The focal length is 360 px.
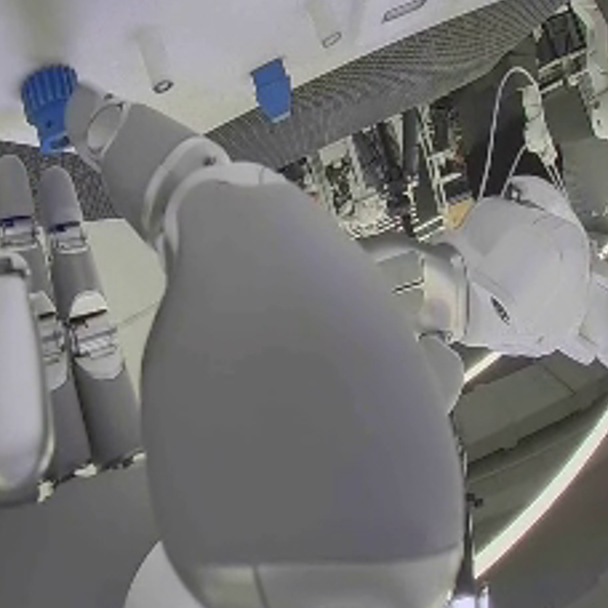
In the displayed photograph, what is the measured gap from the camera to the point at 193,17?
11.1 centimetres

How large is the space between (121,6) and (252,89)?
0.430 feet

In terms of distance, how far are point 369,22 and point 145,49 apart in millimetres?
117

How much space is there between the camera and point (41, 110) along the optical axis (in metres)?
0.088

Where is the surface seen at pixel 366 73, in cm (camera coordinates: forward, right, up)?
(30.2, 6.4, 15.7)

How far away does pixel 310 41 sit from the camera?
17.8cm

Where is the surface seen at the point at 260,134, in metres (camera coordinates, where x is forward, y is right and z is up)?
(0.336, -0.037, 0.130)

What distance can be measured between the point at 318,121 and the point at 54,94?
346 mm

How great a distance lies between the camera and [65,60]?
0.091m

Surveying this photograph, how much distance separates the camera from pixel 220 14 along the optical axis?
0.387 feet

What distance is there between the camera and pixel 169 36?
0.376 feet

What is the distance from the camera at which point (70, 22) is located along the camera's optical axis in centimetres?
7.7

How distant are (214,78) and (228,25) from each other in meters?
0.046

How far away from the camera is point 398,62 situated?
309 mm

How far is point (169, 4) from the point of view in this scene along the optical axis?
9.7 centimetres

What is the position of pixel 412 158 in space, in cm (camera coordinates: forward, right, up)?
(75.1, 23.7, 23.1)
